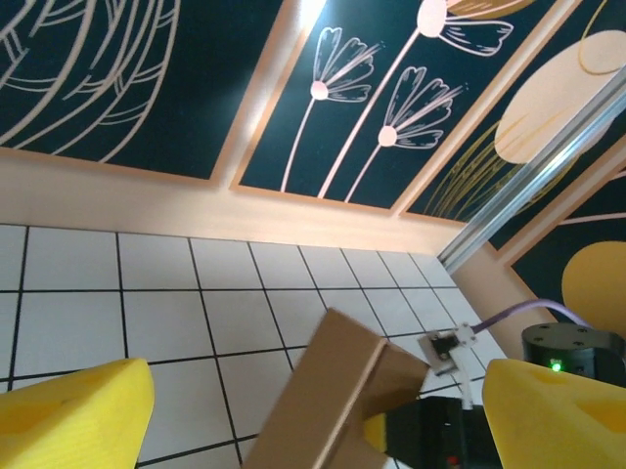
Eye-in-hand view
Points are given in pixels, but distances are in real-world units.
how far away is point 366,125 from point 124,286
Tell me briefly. The distance is about 388 mm.
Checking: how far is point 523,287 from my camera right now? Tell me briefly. The depth is 800 mm.
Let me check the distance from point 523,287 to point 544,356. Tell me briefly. approx 571 mm
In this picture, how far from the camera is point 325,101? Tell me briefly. Looks like 498 mm.
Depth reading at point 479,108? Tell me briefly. The depth is 611 mm.
